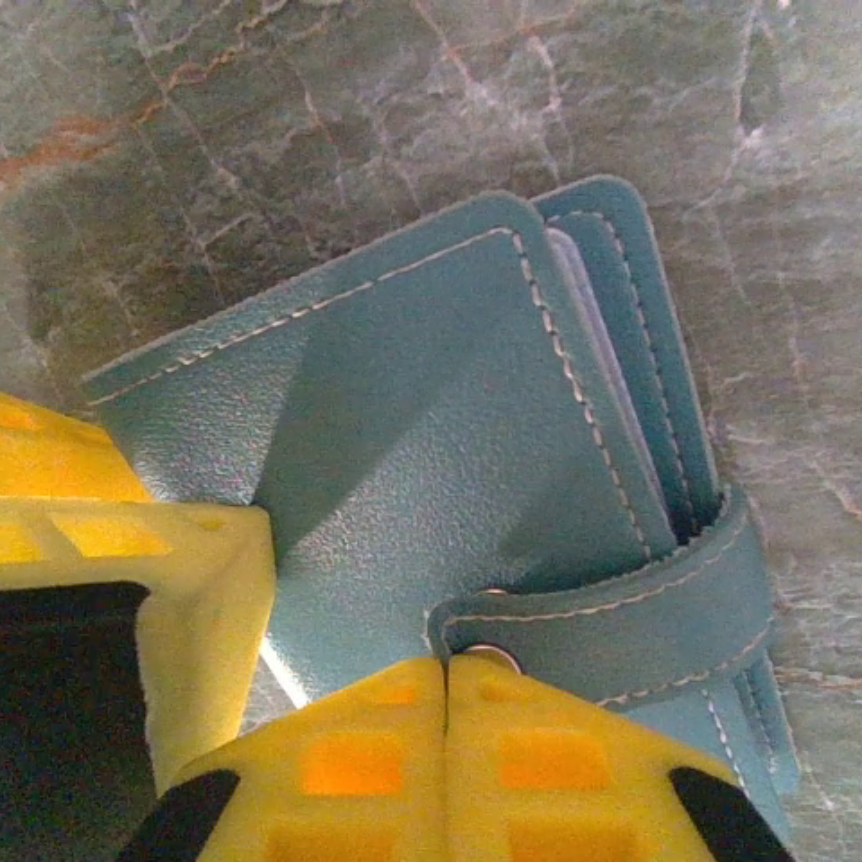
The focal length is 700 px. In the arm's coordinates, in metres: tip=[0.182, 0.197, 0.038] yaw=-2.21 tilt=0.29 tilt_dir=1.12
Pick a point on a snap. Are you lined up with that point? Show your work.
Snap: at (487, 659)
Spot straight below the gripper: (495, 567)
Gap right in the image: about 0.005 m
Gap up in the image: about 0.007 m, ignoring height (the point only appears below the landing spot because of the viewpoint)
Image right, in the arm's axes = (cos(yaw), sin(yaw)) = (cos(-2.21), sin(-2.21)) = (-0.597, -0.803)
Image up, in the arm's axes = (-sin(yaw), cos(yaw)) = (0.803, -0.597)
Move = gap right * image right + gap up * image up = 0.005 * (-0.597, -0.803) + 0.007 * (0.803, -0.597) = (0.003, -0.008) m
Goal = tip + move = (0.182, 0.197) + (0.003, -0.008) = (0.185, 0.189) m
Distance to move = sqrt(0.003^2 + (-0.008)^2) = 0.009 m
Lined up (within 0.02 m)? 0.009 < 0.02, so yes
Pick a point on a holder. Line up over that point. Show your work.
Holder: at (408, 397)
Spot straight below the gripper: (495, 567)
Gap right in the image: about -0.008 m
Gap up in the image: about 0.039 m
Image right, in the arm's axes = (cos(yaw), sin(yaw)) = (cos(-2.21), sin(-2.21)) = (-0.597, -0.803)
Image up, in the arm's axes = (-sin(yaw), cos(yaw)) = (0.803, -0.597)
Move = gap right * image right + gap up * image up = -0.008 * (-0.597, -0.803) + 0.039 * (0.803, -0.597) = (0.036, -0.017) m
Goal = tip + move = (0.182, 0.197) + (0.036, -0.017) = (0.218, 0.180) m
Distance to move = sqrt(0.036^2 + (-0.017)^2) = 0.040 m
Lined up already (within 0.02 m)? 0.040 >= 0.02, so no
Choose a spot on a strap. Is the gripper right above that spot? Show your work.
Strap: at (640, 613)
Spot straight below the gripper: (495, 567)
Gap right in the image: about 0.022 m
Gap up in the image: about 0.014 m, ignoring height (the point only appears below the landing spot because of the viewpoint)
Image right, in the arm's axes = (cos(yaw), sin(yaw)) = (cos(-2.21), sin(-2.21)) = (-0.597, -0.803)
Image up, in the arm's axes = (-sin(yaw), cos(yaw)) = (0.803, -0.597)
Move = gap right * image right + gap up * image up = 0.022 * (-0.597, -0.803) + 0.014 * (0.803, -0.597) = (-0.002, -0.026) m
Goal = tip + move = (0.182, 0.197) + (-0.002, -0.026) = (0.180, 0.171) m
Distance to move = sqrt((-0.002)^2 + (-0.026)^2) = 0.026 m
Lined up (within 0.02 m)? 0.026 >= 0.02, so no
